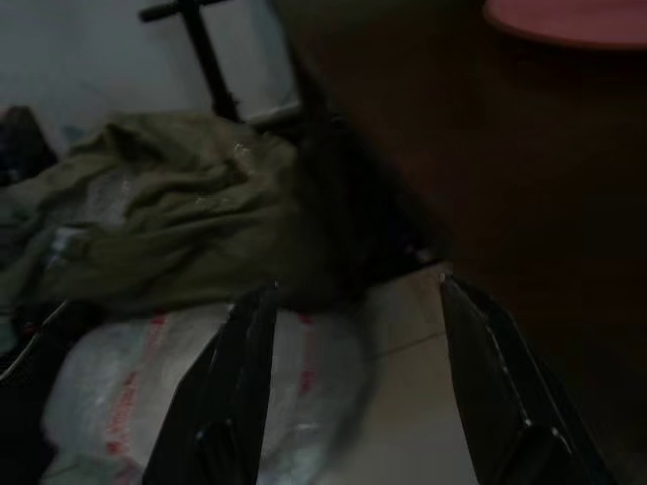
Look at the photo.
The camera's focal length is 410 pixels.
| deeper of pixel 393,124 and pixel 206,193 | Pixel 206,193 |
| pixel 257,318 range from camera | 89 millimeters |
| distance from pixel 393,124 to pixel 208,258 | 524 millimeters |
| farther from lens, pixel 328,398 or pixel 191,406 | Pixel 328,398 |
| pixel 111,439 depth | 637 millimeters |
